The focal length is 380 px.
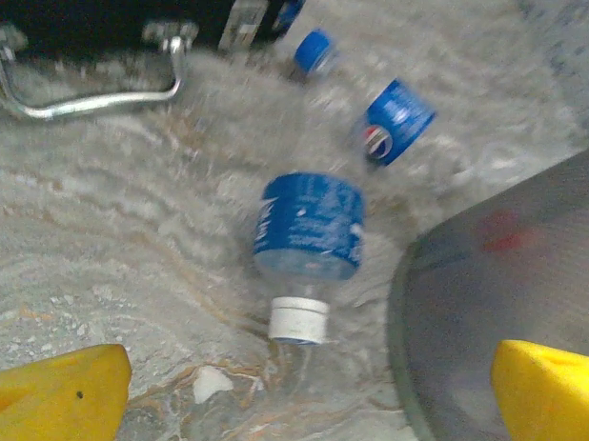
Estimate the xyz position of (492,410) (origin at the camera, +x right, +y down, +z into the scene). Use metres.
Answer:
(0.111, 0.107, 0.204)

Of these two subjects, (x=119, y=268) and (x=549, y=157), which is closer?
(x=119, y=268)

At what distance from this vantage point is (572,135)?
1.625ft

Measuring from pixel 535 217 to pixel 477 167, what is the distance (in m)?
0.192

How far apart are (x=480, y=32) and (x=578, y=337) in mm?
447

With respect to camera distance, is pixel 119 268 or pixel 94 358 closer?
pixel 94 358

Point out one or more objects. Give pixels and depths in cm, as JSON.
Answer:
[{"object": "bin", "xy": [489, 309], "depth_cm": 21.1}, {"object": "blue-labelled bottle", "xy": [308, 228], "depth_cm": 19.5}]

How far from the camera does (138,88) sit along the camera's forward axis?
245 mm

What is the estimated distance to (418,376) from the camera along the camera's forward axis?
24.5 centimetres

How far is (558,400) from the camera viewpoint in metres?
0.068

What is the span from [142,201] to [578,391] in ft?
0.707

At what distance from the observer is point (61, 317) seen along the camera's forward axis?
18.7 centimetres

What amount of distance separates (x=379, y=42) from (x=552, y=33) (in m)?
0.418

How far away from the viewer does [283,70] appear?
30.5 cm

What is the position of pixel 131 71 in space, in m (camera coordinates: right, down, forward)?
(-0.107, -0.097, 0.246)

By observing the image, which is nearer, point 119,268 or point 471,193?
point 119,268

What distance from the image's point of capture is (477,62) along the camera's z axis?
1.474ft

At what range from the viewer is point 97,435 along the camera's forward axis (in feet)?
0.269
